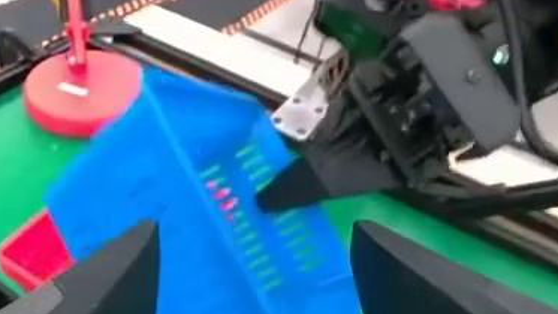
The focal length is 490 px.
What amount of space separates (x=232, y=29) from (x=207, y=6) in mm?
263

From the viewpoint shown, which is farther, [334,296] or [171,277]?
[334,296]

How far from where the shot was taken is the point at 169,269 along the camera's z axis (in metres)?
0.14

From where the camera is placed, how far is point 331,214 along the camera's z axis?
497 millimetres

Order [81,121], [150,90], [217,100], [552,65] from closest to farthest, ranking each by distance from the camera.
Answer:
1. [150,90]
2. [217,100]
3. [552,65]
4. [81,121]

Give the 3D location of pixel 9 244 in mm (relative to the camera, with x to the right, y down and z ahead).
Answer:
(-182, 59, 305)

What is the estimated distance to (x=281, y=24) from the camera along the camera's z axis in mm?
2636

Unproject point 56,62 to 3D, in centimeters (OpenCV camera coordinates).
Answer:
(-26.5, -11.3, 54.6)

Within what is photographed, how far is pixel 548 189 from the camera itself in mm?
481

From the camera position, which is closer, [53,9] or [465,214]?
[465,214]

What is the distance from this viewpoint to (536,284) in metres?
0.48

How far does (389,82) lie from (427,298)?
16.9 centimetres

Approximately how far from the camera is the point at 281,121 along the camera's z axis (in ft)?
1.86

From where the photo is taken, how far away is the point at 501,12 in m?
0.24

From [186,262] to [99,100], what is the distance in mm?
417

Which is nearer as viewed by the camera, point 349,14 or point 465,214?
point 349,14

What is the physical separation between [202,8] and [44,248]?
2.47 metres

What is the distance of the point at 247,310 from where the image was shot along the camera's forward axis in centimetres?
13.9

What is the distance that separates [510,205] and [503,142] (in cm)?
34.8

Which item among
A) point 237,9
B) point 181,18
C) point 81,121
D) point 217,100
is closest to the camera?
point 217,100

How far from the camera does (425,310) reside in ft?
0.26

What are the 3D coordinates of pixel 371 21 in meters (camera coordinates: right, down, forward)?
(0.048, -0.072, 0.267)
